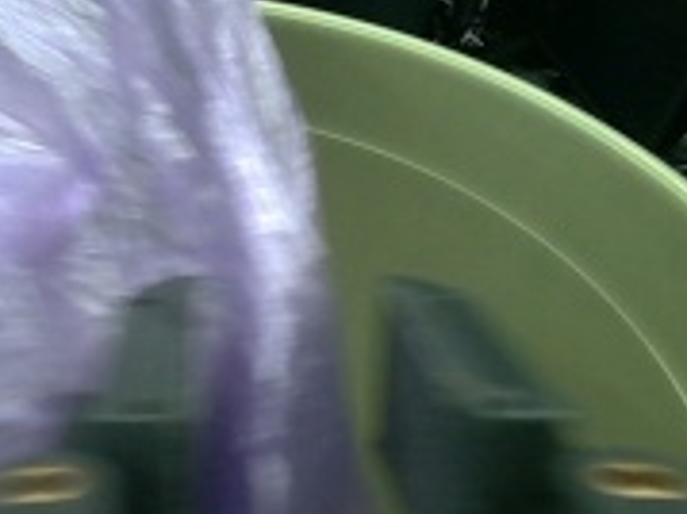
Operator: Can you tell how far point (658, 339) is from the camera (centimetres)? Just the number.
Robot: 19.3
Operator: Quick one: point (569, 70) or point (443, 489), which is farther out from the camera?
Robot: point (569, 70)
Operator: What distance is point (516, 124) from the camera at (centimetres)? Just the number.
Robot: 21.4
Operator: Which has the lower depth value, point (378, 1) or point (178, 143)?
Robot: point (178, 143)
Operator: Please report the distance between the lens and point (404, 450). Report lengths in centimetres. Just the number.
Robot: 9.3
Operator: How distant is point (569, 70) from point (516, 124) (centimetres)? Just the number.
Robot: 186.2
